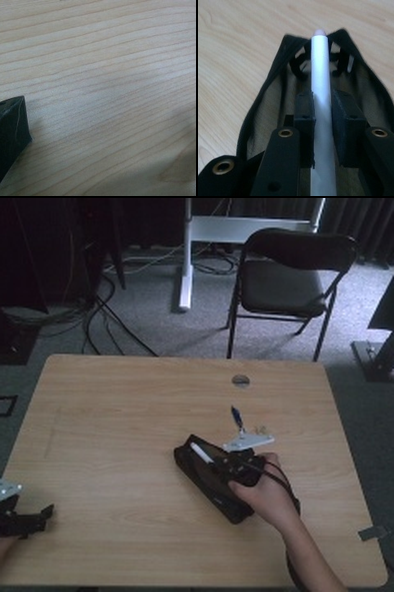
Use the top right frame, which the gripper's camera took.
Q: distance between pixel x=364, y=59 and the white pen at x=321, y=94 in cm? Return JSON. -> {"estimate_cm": 14.8}
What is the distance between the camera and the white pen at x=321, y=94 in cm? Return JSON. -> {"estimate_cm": 9.6}
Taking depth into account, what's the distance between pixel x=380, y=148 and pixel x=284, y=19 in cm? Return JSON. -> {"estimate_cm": 26.2}
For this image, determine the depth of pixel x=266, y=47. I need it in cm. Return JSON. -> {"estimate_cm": 24.9}
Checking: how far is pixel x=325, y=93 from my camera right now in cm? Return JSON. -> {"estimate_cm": 9.6}
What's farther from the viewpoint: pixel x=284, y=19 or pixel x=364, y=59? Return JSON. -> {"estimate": "pixel x=284, y=19"}
